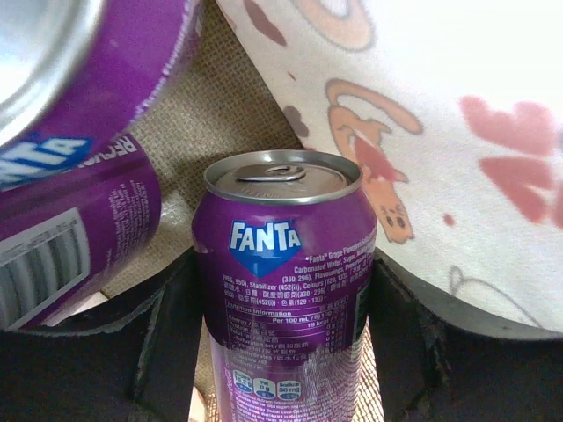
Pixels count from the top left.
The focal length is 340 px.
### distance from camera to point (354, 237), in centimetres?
10.7 cm

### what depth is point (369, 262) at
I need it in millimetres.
117 mm

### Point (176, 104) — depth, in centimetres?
14.2 cm

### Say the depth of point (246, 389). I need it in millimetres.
120 mm

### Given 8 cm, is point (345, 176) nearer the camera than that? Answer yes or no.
No

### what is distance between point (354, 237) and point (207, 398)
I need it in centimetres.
15.4 cm

